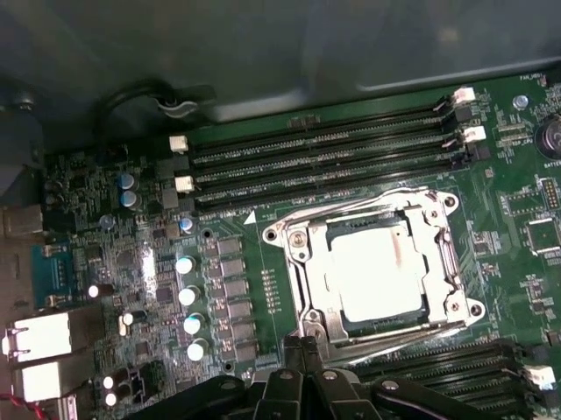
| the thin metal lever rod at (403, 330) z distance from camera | 16.8 cm. |
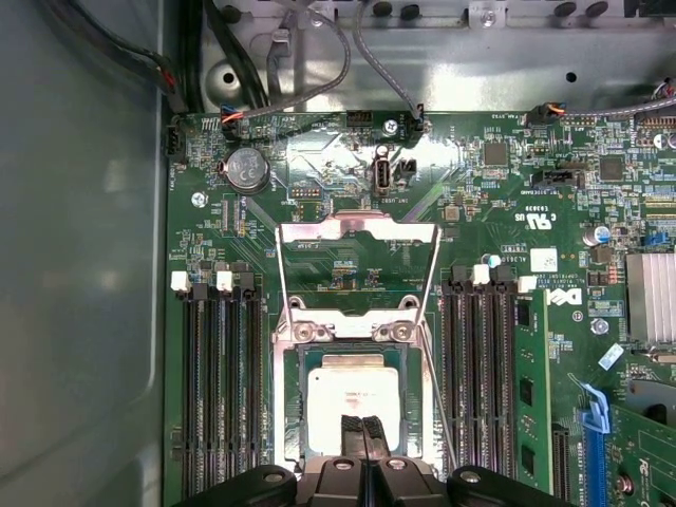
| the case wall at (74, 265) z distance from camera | 13.7 cm. |
